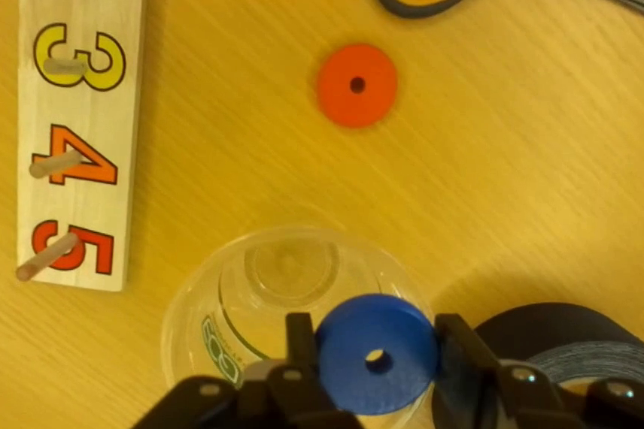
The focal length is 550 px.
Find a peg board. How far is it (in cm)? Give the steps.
Position in the image: (92, 203)
Opposite edges: (17, 144), (136, 146)
Apparent size = √((136 - 17)² + (146 - 144)²) = 119 px
Actual size ≈ 5.5 cm
Distance from the camera = focal length · actual size / apparent size = 550 · 5.5 / 119 = 25.4 cm
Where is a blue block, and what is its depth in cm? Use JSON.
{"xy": [375, 391], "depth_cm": 16.3}
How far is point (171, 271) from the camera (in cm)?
29.3
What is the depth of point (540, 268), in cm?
29.3
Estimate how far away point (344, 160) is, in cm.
27.4
